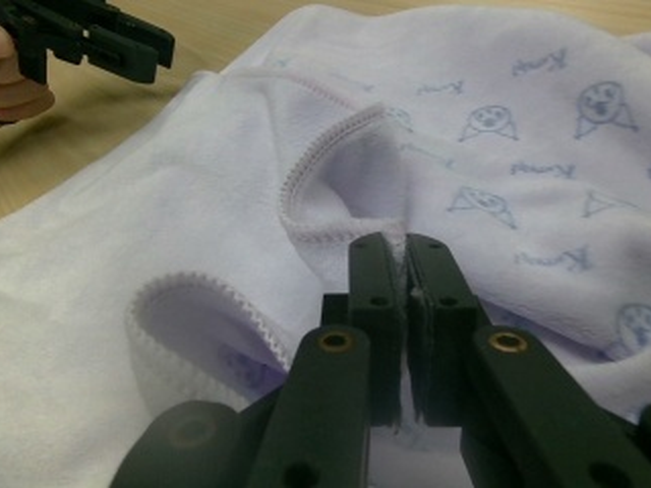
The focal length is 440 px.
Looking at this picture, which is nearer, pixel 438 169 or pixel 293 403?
pixel 293 403

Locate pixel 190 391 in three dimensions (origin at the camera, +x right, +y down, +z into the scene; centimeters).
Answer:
(-4.1, 4.5, 13.7)

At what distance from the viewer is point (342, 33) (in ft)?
1.00

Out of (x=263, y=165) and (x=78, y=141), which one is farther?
(x=78, y=141)

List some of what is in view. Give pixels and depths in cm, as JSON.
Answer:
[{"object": "towel", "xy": [558, 123], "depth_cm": 19.7}]

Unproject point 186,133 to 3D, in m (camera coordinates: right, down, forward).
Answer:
(-0.083, -0.066, 0.270)

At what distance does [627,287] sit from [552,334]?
0.03 m

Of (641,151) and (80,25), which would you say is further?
(80,25)

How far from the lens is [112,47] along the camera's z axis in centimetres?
29.2

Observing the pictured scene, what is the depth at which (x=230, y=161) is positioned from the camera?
238mm

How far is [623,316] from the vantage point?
0.441 ft

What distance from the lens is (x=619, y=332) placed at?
0.13 meters

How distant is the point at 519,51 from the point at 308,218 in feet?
0.47

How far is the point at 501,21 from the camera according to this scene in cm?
22.6

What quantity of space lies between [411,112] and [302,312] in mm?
125

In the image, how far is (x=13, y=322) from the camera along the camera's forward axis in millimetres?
227

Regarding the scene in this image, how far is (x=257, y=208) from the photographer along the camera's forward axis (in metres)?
0.21

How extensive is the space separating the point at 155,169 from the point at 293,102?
0.09 meters
